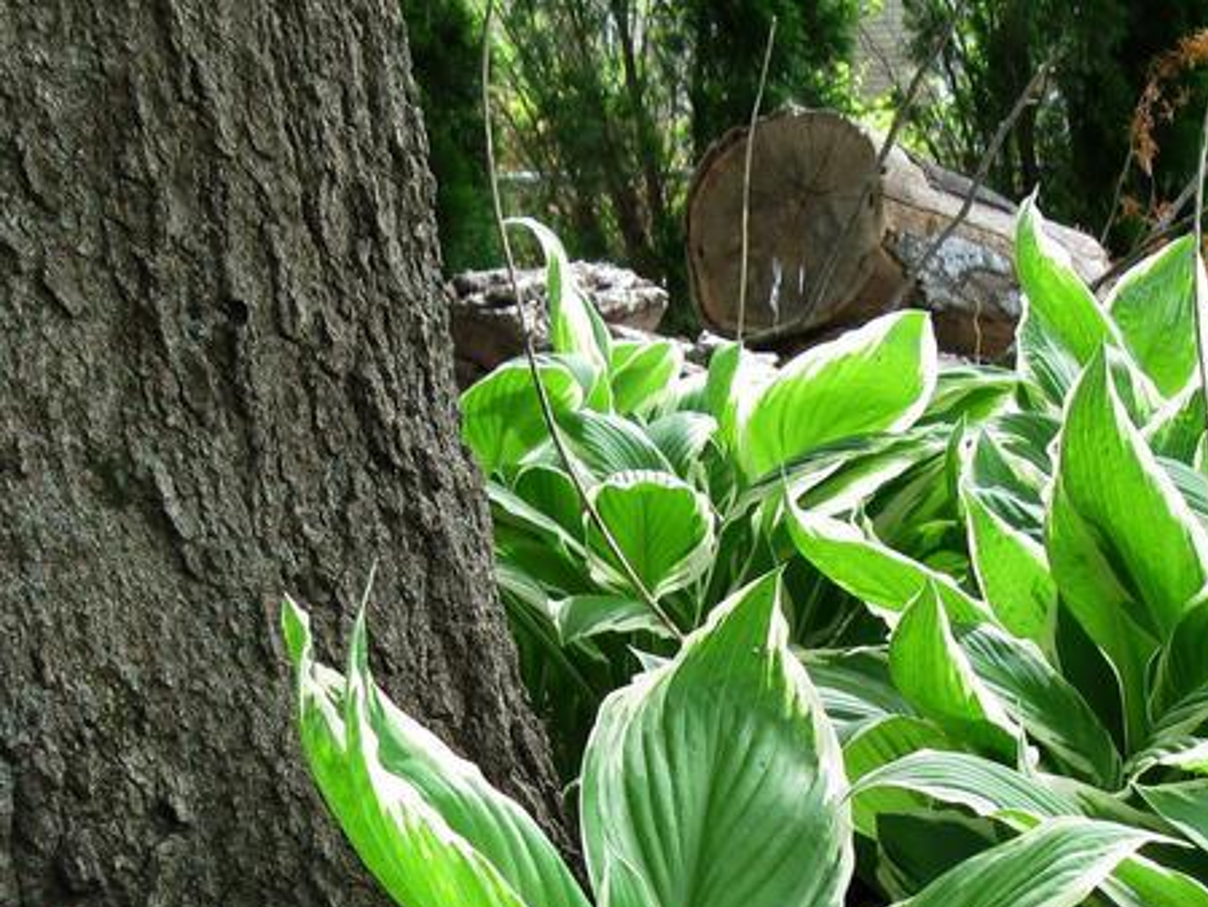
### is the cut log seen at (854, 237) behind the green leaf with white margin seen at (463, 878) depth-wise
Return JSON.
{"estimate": true}

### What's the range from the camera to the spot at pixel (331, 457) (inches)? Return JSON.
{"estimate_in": 49.6}

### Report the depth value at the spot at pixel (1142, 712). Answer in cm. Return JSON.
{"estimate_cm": 140.3}

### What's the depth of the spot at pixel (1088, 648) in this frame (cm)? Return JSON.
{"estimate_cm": 142.6}

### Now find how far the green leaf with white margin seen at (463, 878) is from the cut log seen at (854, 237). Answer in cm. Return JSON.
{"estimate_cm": 231.6}

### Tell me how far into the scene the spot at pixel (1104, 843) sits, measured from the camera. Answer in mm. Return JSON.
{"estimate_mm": 1129}

